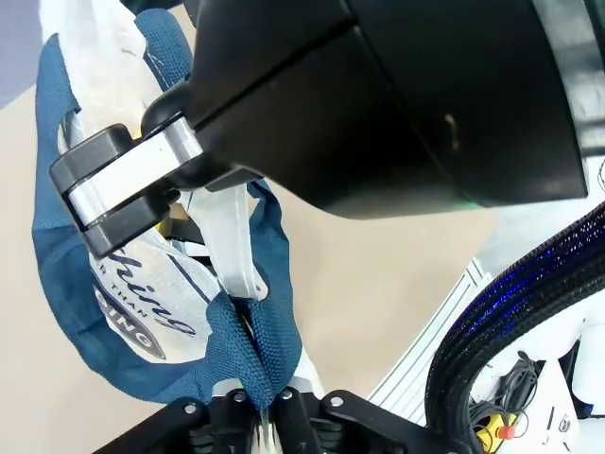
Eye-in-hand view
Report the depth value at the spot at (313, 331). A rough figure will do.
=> It's roughly 40 centimeters from the lens.
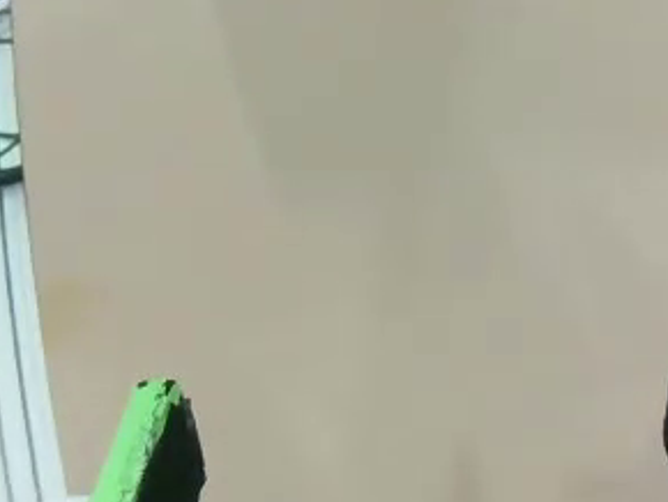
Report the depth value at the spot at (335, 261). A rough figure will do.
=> It's roughly 49 centimeters from the lens.
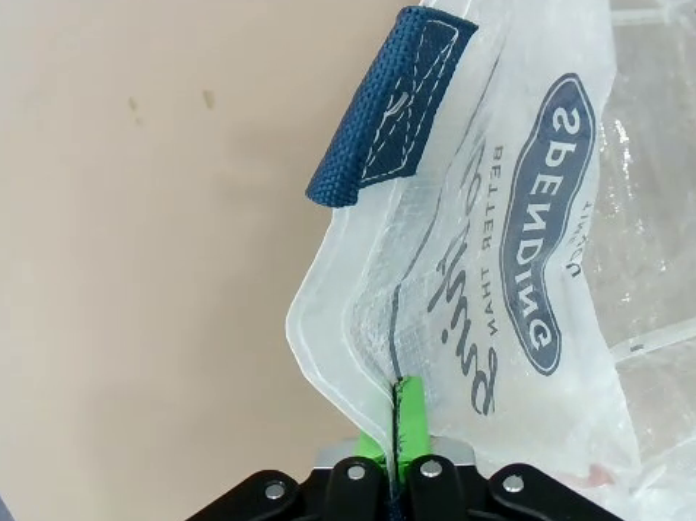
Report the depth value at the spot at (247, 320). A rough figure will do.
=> It's roughly 36 centimeters from the lens.
